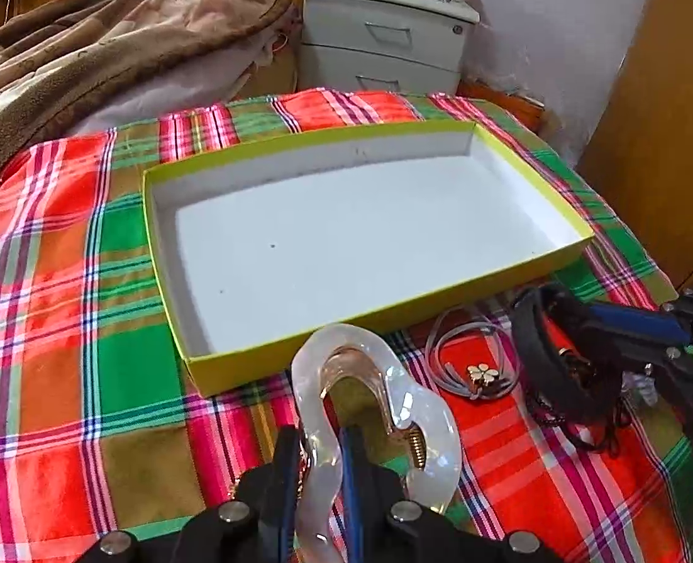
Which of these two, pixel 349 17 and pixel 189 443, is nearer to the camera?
pixel 189 443

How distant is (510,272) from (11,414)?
28.5 centimetres

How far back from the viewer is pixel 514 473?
0.16 meters

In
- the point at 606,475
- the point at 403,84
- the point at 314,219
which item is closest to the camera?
the point at 606,475

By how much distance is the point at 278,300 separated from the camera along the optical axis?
0.20m

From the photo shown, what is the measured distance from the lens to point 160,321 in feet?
0.61

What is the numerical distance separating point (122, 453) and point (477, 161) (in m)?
0.35

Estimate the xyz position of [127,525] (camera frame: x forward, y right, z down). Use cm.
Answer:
(11.8, -9.1, 9.9)

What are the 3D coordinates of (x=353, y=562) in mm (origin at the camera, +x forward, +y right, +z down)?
(64, 3, 57)

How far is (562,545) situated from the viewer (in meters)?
0.13

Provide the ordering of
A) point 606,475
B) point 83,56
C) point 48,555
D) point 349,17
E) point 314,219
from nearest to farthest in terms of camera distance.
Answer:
point 48,555, point 606,475, point 314,219, point 83,56, point 349,17

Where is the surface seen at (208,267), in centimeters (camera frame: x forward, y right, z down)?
(21.1, -7.8, -1.0)

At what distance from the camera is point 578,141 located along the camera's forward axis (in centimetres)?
124.3

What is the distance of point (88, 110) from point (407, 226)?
42.7cm

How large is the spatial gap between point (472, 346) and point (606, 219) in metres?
0.25

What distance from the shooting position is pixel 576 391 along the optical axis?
0.413 feet

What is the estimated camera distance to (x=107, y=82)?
403mm

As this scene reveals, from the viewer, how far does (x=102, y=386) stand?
0.16m

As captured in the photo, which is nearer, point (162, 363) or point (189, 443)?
point (189, 443)

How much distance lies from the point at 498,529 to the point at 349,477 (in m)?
0.11

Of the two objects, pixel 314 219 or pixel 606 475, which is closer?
pixel 606 475

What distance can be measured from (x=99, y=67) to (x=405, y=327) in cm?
55.4

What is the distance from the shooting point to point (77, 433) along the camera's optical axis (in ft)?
0.45
